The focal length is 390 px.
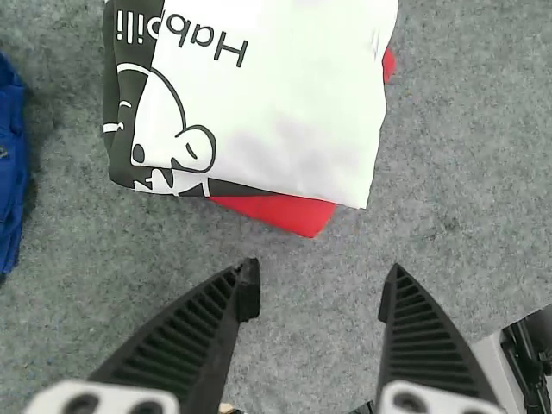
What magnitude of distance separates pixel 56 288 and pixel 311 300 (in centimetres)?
17.6

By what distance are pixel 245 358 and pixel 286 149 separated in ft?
0.528

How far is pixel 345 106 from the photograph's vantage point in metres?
0.211

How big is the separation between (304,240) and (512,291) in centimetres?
18.5

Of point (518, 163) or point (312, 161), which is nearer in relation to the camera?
point (312, 161)

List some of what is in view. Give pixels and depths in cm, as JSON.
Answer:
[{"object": "red shirt", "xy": [276, 216], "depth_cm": 26.3}]

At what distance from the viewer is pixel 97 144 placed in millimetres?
263

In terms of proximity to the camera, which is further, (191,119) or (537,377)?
(537,377)

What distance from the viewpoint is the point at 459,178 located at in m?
0.317

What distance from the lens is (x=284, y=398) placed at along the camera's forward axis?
28.8 cm

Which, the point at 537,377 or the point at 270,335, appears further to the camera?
the point at 537,377

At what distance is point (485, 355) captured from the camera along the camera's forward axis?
97.5 cm

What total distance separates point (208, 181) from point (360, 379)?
0.191 metres

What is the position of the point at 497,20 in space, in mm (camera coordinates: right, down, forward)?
(185, -152, 322)

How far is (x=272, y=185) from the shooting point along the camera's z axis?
22.0 cm

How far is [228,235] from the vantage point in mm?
280

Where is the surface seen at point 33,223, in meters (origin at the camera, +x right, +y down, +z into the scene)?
(-0.157, 0.013, 0.256)

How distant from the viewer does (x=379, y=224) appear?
30.3cm
